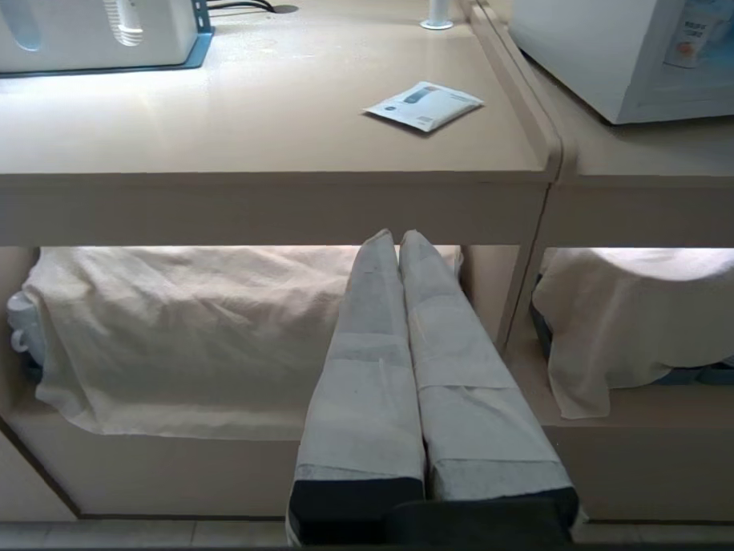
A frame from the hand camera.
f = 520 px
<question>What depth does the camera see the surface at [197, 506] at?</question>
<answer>41.5 in.</answer>
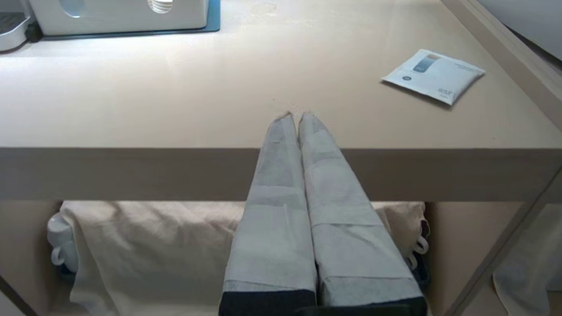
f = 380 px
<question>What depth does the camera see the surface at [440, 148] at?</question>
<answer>16.6 in.</answer>
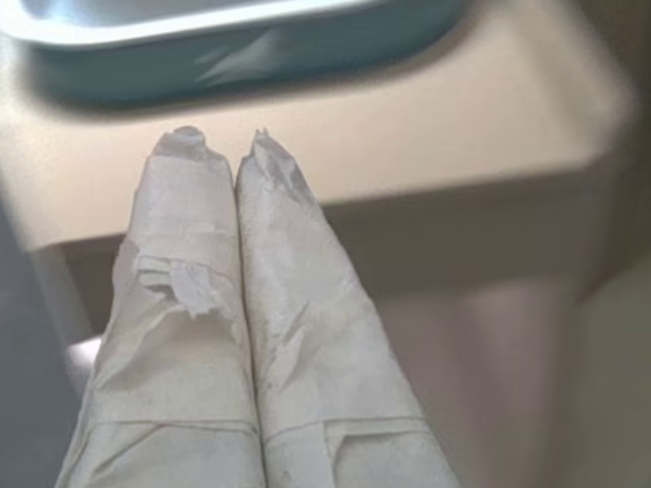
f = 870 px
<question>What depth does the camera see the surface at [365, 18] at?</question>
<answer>22.9 in.</answer>
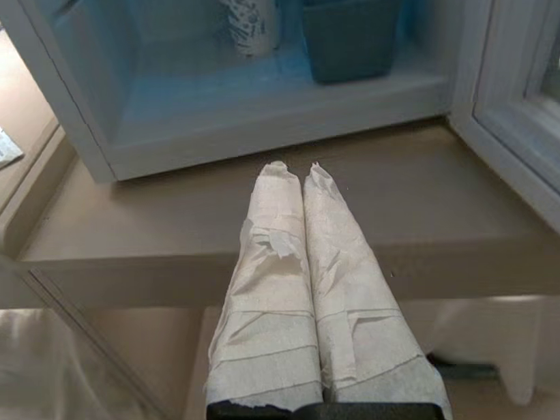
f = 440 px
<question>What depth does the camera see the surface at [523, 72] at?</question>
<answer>12.7 in.</answer>
